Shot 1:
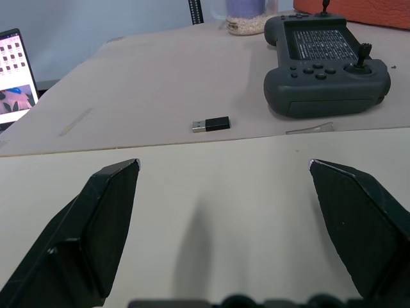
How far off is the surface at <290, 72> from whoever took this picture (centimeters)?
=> Roughly 20 cm.
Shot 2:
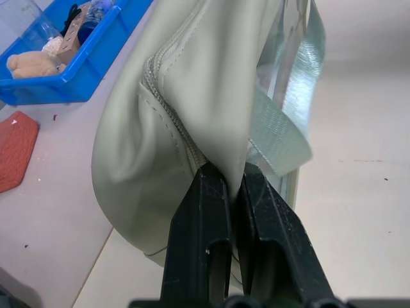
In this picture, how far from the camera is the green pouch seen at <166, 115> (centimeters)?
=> Roughly 9 cm.
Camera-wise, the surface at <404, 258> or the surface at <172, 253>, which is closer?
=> The surface at <172, 253>.
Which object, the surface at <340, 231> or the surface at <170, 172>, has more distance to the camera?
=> The surface at <340, 231>.
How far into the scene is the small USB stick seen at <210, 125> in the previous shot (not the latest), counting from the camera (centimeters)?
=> Roughly 22 cm.
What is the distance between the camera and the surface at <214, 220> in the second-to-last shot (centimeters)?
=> Roughly 15 cm.
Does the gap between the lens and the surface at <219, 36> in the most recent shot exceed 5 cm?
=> Yes.
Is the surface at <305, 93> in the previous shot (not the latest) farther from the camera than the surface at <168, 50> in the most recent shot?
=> Yes.
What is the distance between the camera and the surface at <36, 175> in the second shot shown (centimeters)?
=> Roughly 36 cm.
